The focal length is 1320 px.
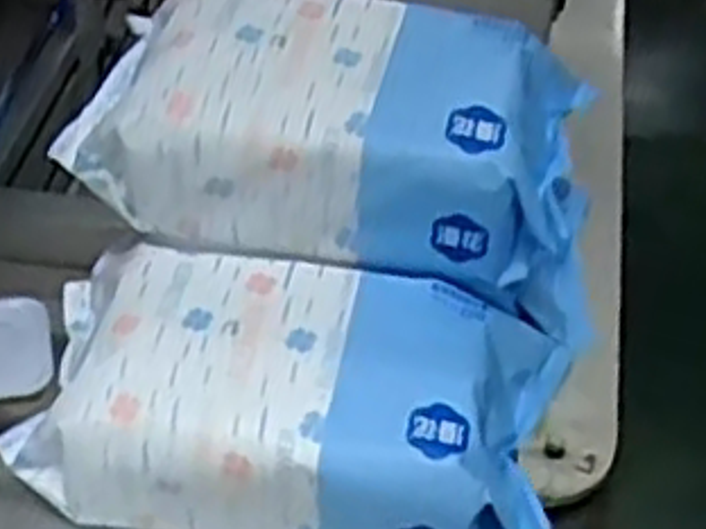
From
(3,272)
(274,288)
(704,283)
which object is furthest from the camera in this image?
(704,283)

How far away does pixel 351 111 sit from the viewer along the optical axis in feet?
1.52

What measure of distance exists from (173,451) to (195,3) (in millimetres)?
173

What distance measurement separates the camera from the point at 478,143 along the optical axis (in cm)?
45.3

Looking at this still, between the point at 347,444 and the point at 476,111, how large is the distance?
12.4 centimetres

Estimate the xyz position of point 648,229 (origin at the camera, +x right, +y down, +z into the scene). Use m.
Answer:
(0.452, -0.054, 2.024)

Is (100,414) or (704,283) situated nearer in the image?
(100,414)

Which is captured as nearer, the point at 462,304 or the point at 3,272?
the point at 462,304

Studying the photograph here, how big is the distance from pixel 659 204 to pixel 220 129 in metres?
1.67

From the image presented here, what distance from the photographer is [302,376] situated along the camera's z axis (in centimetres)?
44.6

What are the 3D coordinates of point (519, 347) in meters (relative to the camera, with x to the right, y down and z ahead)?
(0.062, 0.031, 0.493)

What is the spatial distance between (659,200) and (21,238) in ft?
5.05

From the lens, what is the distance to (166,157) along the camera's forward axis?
0.47 metres

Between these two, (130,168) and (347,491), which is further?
(130,168)

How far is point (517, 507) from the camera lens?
438 mm

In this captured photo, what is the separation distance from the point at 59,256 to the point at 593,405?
1.11 m

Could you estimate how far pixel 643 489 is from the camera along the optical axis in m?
1.68

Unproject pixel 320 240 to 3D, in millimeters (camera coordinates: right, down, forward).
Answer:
(-12, -9, 487)

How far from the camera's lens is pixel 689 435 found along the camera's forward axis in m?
1.75

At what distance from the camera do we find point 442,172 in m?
0.46

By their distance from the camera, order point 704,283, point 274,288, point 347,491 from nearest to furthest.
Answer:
point 347,491
point 274,288
point 704,283

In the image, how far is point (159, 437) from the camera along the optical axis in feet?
1.43

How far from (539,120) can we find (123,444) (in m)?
0.20
